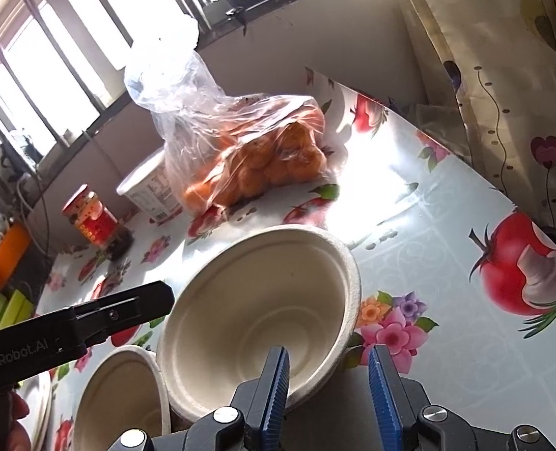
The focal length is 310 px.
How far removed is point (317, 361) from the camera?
16.9cm

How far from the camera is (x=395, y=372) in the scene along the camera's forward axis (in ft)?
0.299

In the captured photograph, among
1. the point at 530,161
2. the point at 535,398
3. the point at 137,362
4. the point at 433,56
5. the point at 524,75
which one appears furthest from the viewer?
the point at 433,56

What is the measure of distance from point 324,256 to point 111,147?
632 mm

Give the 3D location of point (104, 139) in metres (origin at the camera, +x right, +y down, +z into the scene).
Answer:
(-0.393, -0.205, 0.612)

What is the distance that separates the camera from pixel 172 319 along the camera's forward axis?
0.632 feet

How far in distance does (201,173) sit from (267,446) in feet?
1.165

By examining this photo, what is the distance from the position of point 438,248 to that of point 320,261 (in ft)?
0.265

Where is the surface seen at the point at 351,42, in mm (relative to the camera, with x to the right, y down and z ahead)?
(124, -359, 518)

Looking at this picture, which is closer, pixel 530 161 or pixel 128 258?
pixel 530 161

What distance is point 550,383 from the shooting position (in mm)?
92

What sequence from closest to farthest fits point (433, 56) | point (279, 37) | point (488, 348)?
1. point (488, 348)
2. point (433, 56)
3. point (279, 37)

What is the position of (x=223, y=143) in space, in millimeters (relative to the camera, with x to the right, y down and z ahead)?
(-69, -102, 373)

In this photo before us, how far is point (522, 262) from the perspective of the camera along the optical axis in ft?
0.461

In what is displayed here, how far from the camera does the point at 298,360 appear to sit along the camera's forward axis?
177mm

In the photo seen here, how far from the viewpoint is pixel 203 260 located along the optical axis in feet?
1.088

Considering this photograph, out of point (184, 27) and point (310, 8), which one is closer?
point (184, 27)

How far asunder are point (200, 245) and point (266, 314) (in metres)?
0.171

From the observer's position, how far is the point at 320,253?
0.606 ft

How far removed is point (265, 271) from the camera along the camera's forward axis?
21.5 centimetres

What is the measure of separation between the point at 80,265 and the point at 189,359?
2.044 feet

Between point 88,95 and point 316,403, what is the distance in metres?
0.724

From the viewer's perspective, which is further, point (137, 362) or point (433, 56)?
point (433, 56)
